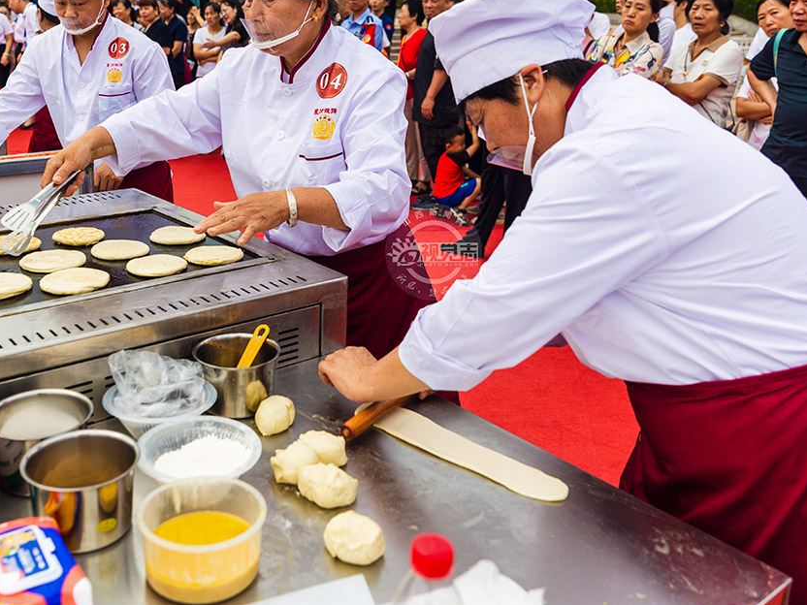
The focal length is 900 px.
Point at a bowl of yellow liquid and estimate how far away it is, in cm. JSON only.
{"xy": [202, 539], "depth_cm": 103.2}
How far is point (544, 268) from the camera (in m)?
1.16
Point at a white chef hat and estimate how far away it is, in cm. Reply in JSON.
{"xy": [506, 34], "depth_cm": 130.0}
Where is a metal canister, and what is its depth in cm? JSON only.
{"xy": [83, 486], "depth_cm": 109.9}
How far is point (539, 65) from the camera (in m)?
1.31
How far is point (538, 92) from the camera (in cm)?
131.9
